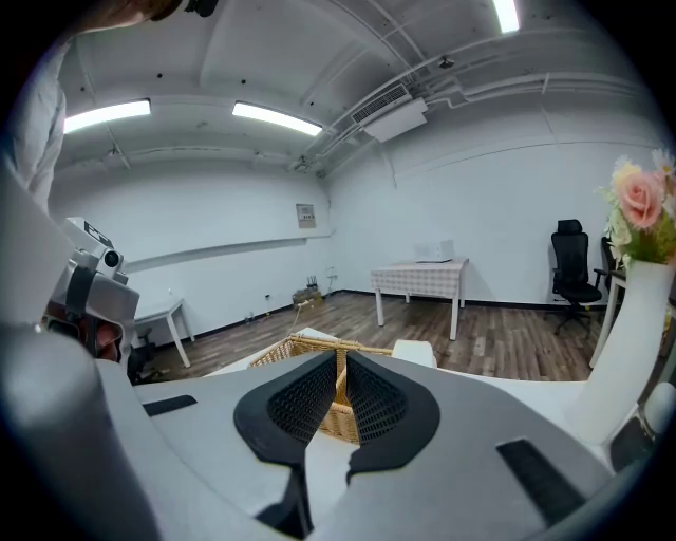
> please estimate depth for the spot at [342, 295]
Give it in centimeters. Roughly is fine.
approx. 369 centimeters
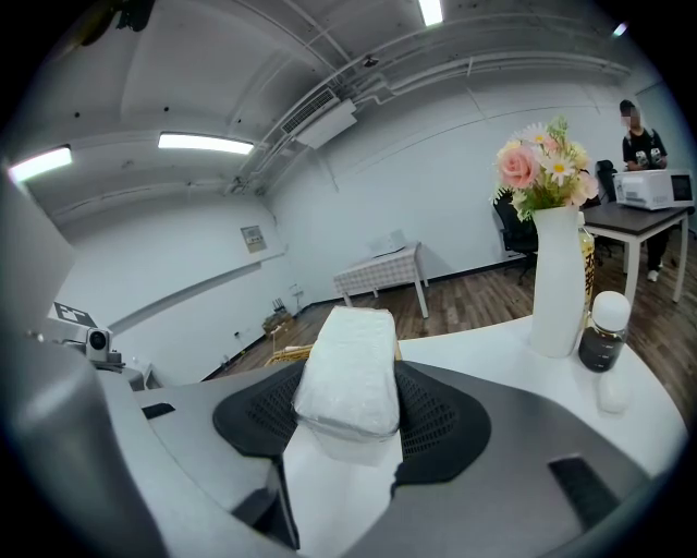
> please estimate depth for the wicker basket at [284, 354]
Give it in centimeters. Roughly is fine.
approx. 36 centimeters
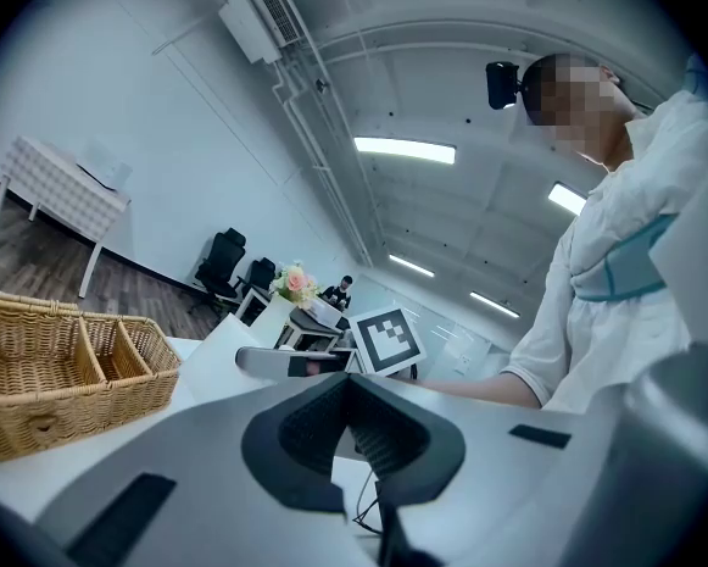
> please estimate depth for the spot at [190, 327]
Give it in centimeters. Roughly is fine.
approx. 154 centimeters
